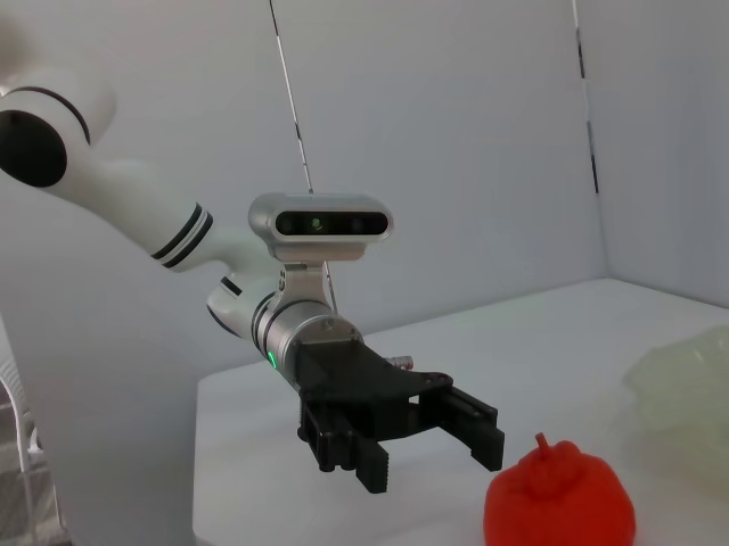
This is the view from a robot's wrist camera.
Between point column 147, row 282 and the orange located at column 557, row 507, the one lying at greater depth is point column 147, row 282.
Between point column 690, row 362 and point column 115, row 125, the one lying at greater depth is point column 115, row 125.
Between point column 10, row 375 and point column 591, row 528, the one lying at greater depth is point column 10, row 375.
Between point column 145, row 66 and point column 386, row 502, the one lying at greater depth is point column 145, row 66.
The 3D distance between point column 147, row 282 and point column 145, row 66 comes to 26.0 centimetres.
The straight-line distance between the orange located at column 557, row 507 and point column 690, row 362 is 22.4 centimetres.
